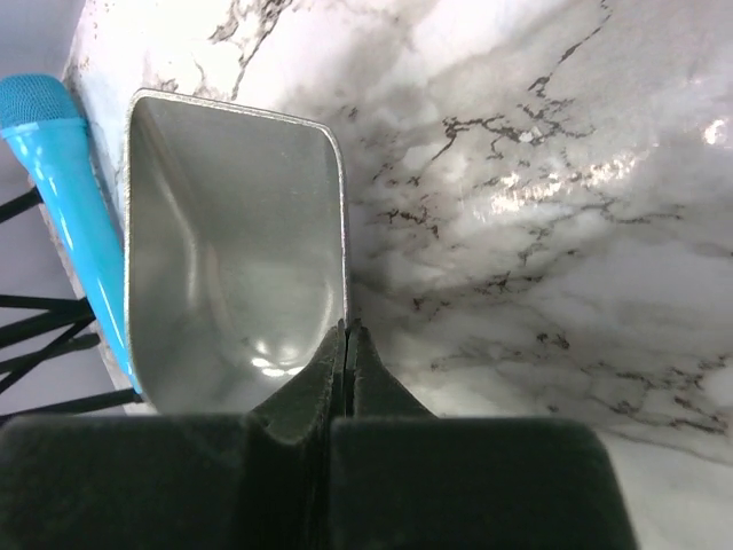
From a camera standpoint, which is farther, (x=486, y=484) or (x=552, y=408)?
(x=552, y=408)

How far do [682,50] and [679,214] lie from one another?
3.0 cm

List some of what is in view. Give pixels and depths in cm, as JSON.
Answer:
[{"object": "silver scoop", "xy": [229, 229], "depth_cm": 14.9}]

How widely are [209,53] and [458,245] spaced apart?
134mm

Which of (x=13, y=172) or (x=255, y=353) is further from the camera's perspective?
(x=13, y=172)

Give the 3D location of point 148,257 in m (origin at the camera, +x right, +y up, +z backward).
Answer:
(-0.069, 0.006, -0.140)

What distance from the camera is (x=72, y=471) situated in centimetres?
3.2

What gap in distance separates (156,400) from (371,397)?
10.5 cm

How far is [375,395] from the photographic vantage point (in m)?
0.089

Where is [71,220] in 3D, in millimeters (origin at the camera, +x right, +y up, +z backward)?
(-205, 39, -306)

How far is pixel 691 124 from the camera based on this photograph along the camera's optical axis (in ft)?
0.268

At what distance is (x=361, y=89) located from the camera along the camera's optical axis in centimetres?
13.3

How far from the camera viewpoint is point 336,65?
0.449 feet

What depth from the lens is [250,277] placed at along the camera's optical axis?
0.539 feet

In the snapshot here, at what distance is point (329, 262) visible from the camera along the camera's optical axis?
0.156 meters

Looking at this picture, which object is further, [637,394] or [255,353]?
[255,353]

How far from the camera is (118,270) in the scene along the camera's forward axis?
0.329 meters

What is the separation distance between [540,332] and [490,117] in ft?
0.184
